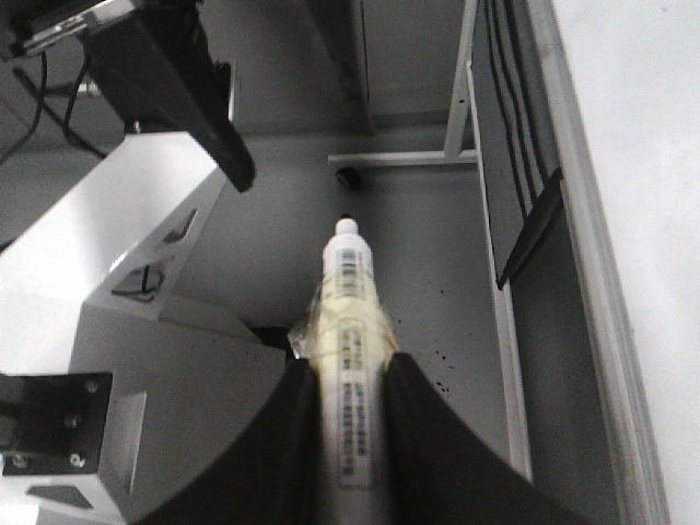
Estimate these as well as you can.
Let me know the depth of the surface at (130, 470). 54.5 cm
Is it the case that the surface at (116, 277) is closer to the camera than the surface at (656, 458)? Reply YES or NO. NO
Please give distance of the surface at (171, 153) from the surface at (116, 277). 13.0 cm
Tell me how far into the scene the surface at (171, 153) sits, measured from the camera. 49.5 cm
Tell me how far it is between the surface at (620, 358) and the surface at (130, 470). 47.9 cm
